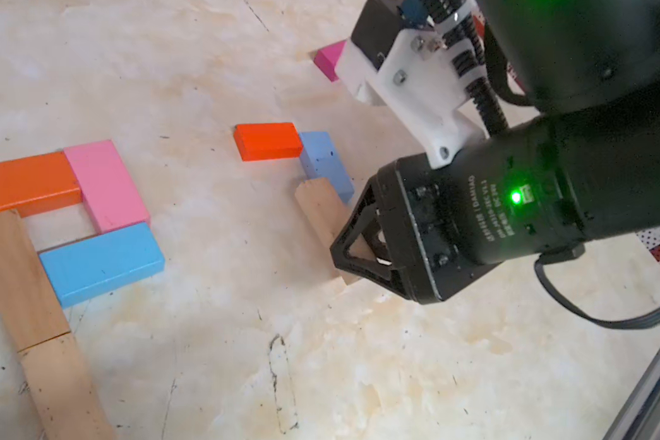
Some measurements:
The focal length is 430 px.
required jaw opening for the light blue block at pixel (106,261) = 3.1cm
